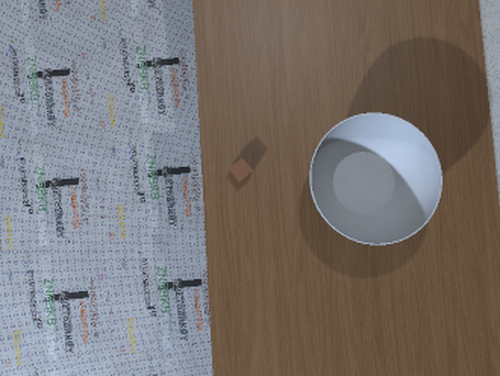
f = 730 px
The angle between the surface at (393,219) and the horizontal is 53 degrees.
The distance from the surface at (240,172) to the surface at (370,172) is 181 millimeters.
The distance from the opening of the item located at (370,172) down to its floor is 73 millimeters.
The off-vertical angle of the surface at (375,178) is 90 degrees.
